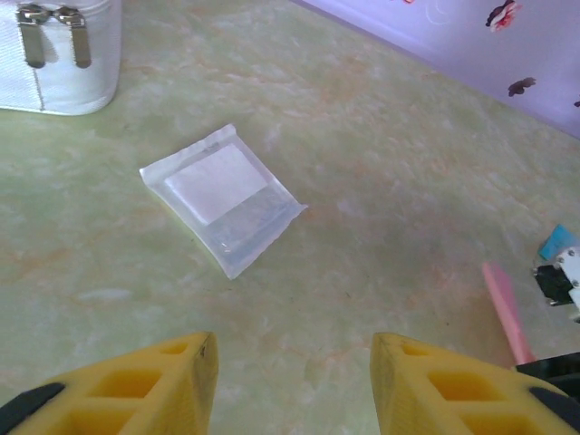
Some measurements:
In the wrist camera image, what side-to-side and up-down translation aligns the tool tip with the white box seen at column 59, row 54 (cm)? Answer in JSON. Positive means right and up.
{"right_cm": -15.6, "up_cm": 5.3}
remaining gripper advance to the white box seen at column 59, row 54 (cm)? Answer in JSON.
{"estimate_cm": 18.1}
